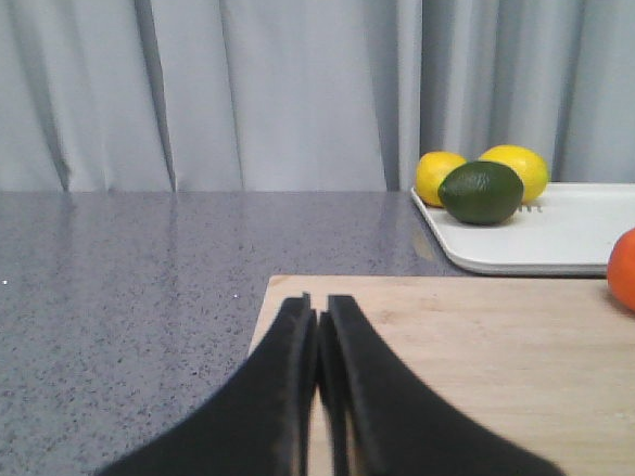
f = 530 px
- the depth at pixel (294, 384)?
- 3.3 inches
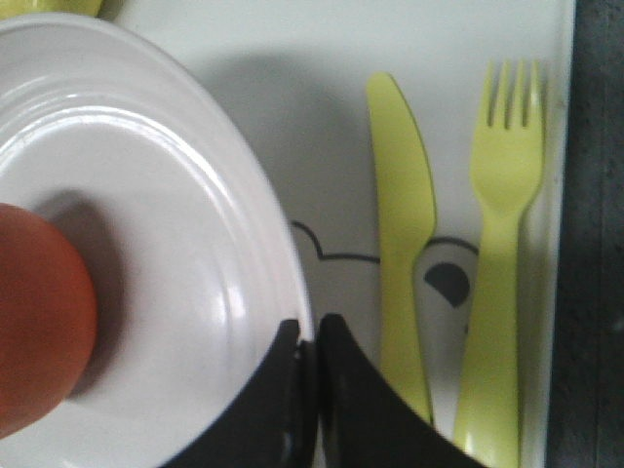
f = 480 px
- the depth at pixel (424, 442)?
- 2.6 inches
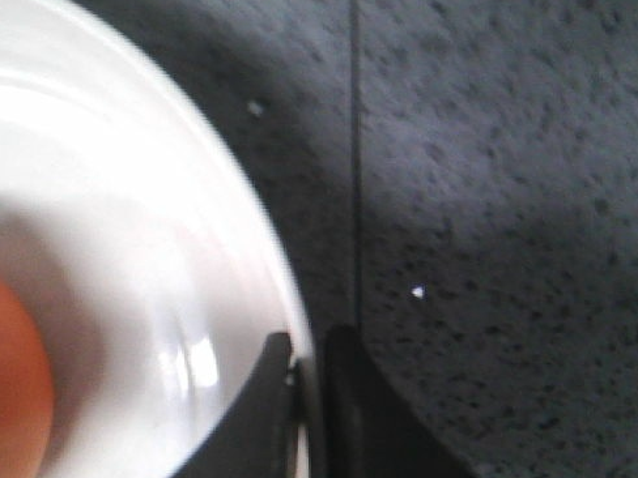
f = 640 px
- the depth at pixel (110, 438)?
- 6.1 inches
